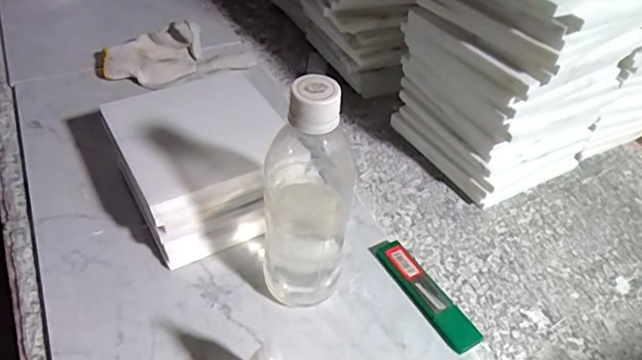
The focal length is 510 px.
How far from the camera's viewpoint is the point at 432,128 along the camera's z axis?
1.858 ft

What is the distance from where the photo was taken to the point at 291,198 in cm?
39.3

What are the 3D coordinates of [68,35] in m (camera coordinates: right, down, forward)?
(-0.380, -0.217, 0.761)

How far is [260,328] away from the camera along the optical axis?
16.33 inches

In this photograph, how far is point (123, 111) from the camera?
19.54 inches

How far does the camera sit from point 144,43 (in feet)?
2.206

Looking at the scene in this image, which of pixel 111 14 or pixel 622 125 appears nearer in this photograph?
pixel 622 125

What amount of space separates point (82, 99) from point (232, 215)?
0.992 ft

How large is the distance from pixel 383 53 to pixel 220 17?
0.292 m

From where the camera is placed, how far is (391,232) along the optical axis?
0.513 metres

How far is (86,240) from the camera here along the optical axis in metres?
0.460

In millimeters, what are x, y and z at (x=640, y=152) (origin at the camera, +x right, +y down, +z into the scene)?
(391, -33, 634)

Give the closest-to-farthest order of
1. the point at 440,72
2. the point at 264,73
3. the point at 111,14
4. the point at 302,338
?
the point at 302,338
the point at 440,72
the point at 264,73
the point at 111,14

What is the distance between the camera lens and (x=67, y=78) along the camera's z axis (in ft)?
2.129

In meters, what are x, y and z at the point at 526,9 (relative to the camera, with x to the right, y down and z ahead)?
(0.164, -0.137, 0.415)

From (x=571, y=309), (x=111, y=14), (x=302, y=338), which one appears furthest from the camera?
(x=111, y=14)

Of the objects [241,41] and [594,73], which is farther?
[241,41]

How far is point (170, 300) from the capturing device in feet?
1.397

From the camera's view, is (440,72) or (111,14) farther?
(111,14)

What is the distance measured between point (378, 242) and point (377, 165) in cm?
12.0

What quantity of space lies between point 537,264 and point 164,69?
0.488m

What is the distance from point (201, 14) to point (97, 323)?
21.97 inches

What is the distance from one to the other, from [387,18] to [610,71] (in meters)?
0.246
